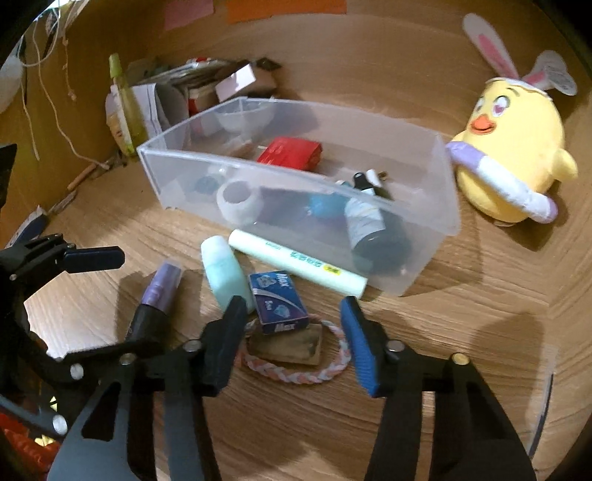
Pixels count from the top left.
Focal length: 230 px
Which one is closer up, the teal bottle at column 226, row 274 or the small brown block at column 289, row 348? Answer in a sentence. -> Looking at the teal bottle at column 226, row 274 and the small brown block at column 289, row 348, what sits nearer the lens is the small brown block.
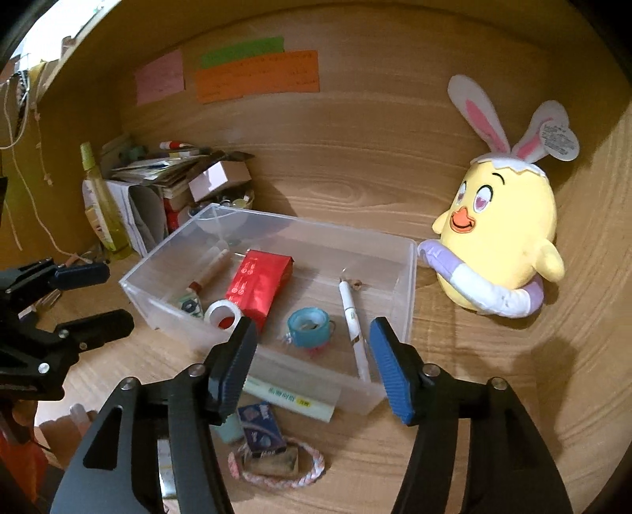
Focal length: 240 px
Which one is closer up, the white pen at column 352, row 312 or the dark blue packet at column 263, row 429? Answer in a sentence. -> Looking at the white pen at column 352, row 312 and the dark blue packet at column 263, row 429, what sits nearer the lens is the dark blue packet.
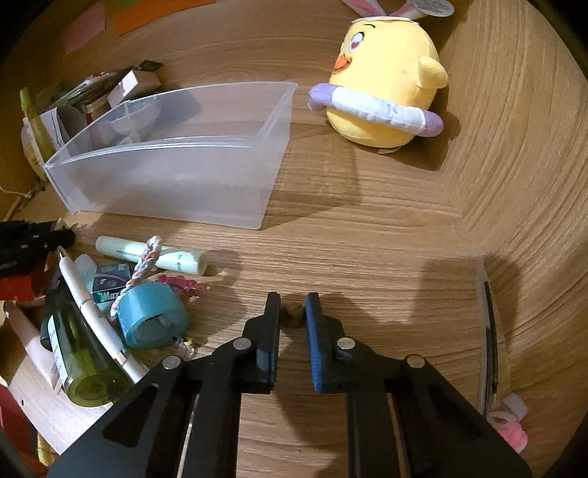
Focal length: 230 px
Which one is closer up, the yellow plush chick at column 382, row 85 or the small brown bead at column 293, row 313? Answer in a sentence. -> Looking at the yellow plush chick at column 382, row 85 and the small brown bead at column 293, row 313, what sits nearer the lens is the small brown bead.
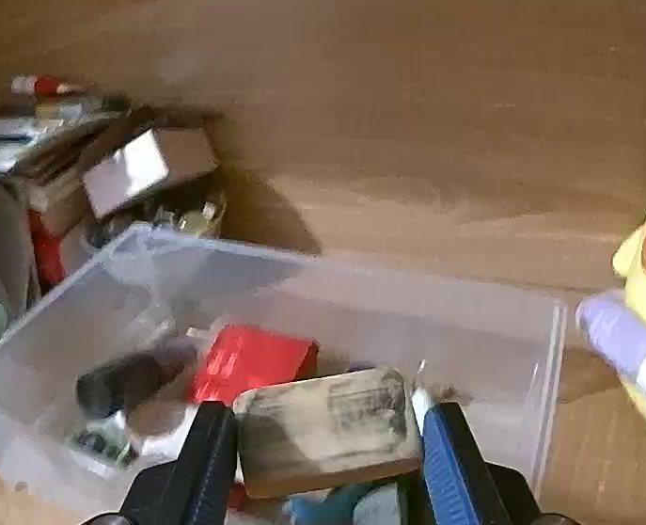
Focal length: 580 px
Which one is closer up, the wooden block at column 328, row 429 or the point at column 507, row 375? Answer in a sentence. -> Looking at the wooden block at column 328, row 429 and the point at column 507, row 375, what sits nearer the lens is the wooden block at column 328, row 429.
